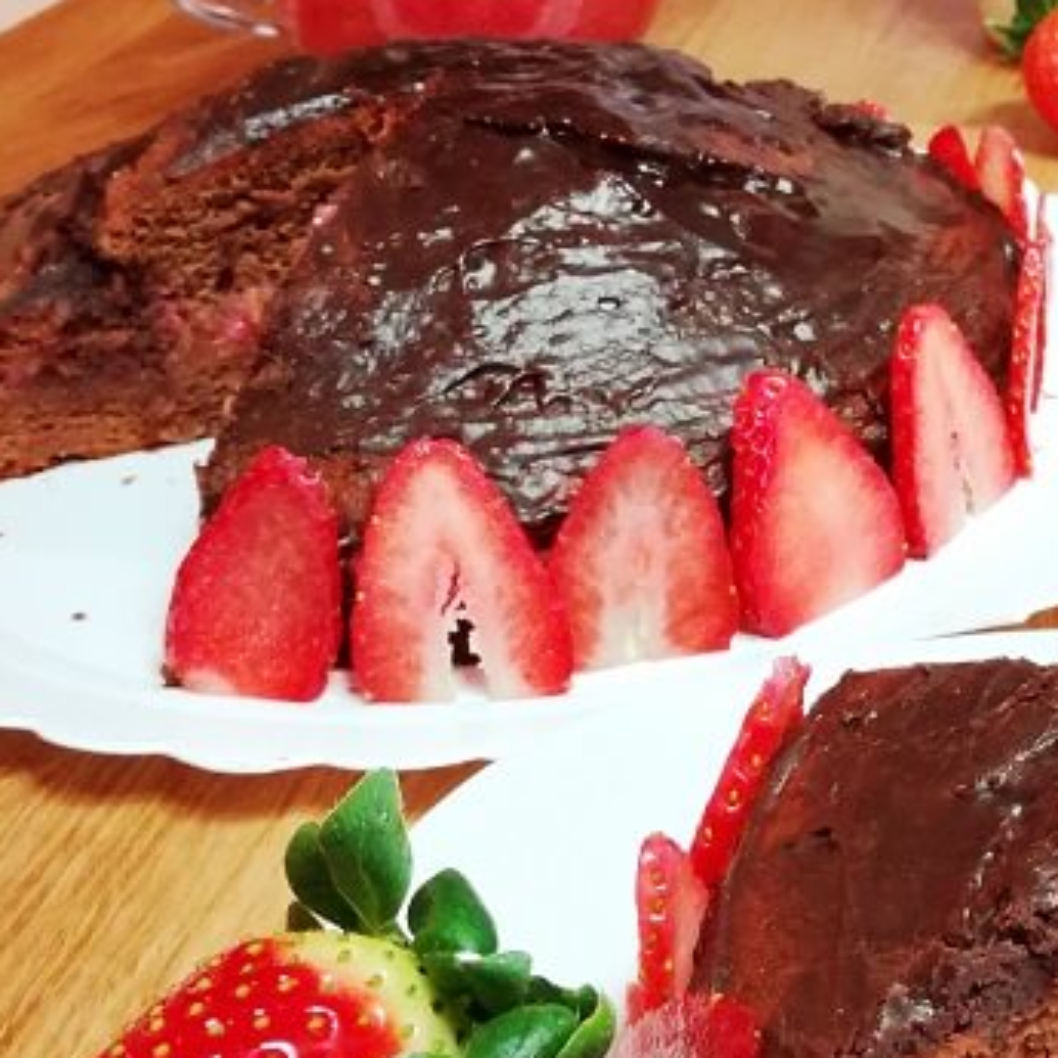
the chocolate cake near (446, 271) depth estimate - 0.493 meters
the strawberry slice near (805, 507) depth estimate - 0.467 meters
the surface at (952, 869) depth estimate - 0.362 meters
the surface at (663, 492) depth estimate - 0.461 meters
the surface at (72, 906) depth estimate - 0.425 meters
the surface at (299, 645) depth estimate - 0.454 meters
